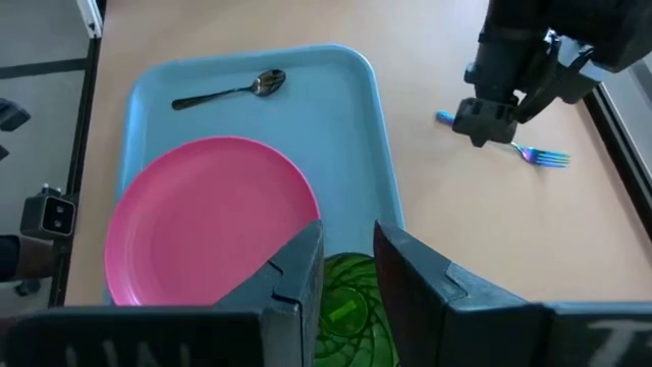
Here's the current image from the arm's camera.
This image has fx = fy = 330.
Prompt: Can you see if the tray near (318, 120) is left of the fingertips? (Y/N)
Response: Y

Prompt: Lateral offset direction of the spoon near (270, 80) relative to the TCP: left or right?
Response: Left

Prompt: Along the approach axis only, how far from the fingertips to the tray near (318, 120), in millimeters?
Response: Around 375 millimeters

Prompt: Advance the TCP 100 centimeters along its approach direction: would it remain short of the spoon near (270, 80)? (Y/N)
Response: N

